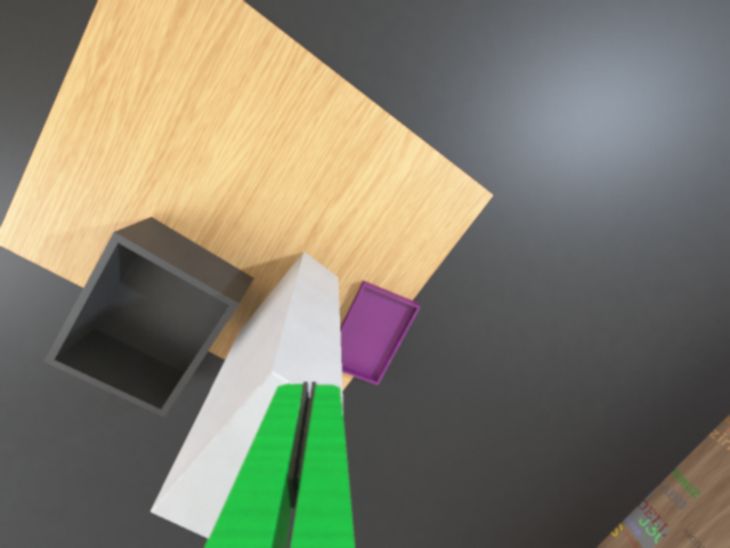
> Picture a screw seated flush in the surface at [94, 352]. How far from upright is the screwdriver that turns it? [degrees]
90
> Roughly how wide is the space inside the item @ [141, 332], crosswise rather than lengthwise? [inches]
3.3
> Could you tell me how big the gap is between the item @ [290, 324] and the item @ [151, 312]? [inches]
0.6
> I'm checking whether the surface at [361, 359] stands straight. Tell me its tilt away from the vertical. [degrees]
90
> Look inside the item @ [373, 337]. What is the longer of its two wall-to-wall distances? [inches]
3.3
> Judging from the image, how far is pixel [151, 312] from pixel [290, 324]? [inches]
7.6
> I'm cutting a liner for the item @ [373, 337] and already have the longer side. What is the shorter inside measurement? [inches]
2.1
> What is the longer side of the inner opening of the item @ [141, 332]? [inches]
4.3
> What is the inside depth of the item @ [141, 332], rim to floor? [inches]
2.0
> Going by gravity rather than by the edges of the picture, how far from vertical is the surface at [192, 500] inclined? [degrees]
90
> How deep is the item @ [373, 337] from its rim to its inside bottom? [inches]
0.3
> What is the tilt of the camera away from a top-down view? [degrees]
20
